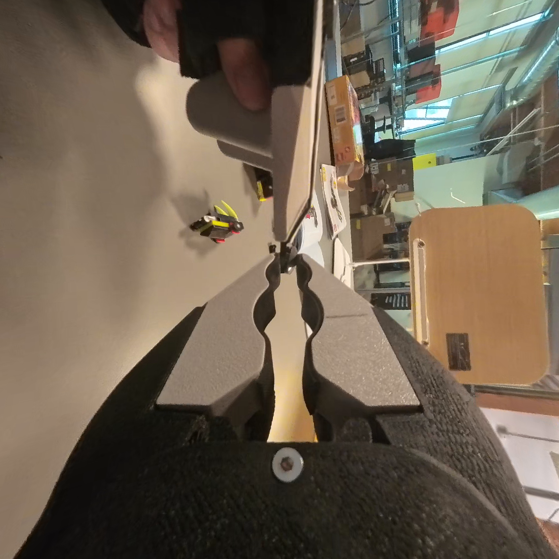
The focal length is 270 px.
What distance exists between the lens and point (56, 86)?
12.5 cm

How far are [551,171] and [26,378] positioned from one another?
238.85 inches

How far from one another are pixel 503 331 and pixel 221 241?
558mm

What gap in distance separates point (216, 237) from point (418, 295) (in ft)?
1.43

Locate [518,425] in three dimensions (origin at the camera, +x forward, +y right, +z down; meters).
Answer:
(3.950, 3.706, 2.254)

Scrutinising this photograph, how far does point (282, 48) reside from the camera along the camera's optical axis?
0.322 feet

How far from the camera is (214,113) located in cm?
12.1

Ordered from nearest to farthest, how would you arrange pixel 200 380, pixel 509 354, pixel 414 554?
1. pixel 414 554
2. pixel 200 380
3. pixel 509 354

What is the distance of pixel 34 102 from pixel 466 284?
61.2 centimetres

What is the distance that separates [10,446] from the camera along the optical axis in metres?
0.11

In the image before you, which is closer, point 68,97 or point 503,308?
point 68,97

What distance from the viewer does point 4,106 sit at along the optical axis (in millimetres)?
109

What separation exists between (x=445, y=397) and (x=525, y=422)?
228.07 inches

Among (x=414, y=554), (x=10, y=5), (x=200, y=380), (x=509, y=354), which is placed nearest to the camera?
(x=414, y=554)

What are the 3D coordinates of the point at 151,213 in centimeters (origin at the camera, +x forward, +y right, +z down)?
(16.6, -7.8, -4.1)

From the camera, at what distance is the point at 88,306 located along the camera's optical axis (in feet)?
0.44

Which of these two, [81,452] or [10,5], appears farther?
[10,5]

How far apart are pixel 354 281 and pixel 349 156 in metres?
4.08

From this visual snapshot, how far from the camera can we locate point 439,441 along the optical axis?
5.6 centimetres

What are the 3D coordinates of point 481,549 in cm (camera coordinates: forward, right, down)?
(3.9, 3.1, 4.1)

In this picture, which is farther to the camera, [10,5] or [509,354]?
[509,354]

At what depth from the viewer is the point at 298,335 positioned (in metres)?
0.37

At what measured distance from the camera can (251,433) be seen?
0.23 meters
